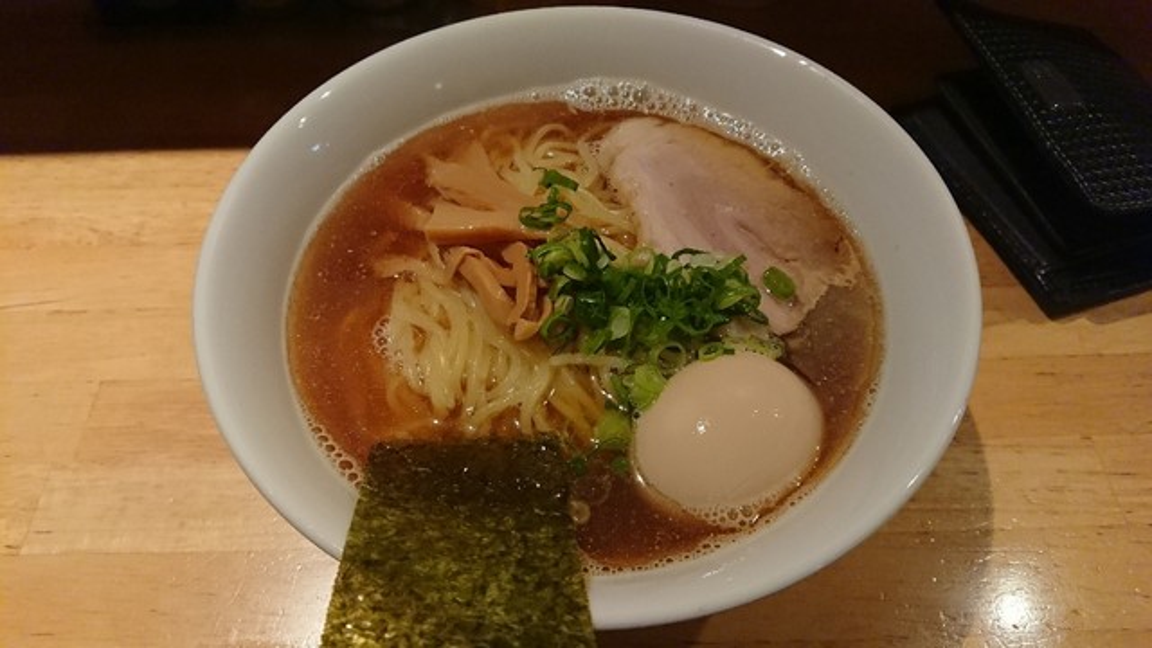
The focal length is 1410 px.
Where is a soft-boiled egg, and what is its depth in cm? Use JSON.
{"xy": [729, 434], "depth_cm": 34.0}
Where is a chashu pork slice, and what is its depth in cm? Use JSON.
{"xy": [728, 209], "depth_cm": 39.2}
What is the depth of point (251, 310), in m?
0.352
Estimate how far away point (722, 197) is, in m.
0.395
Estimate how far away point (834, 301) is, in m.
0.373
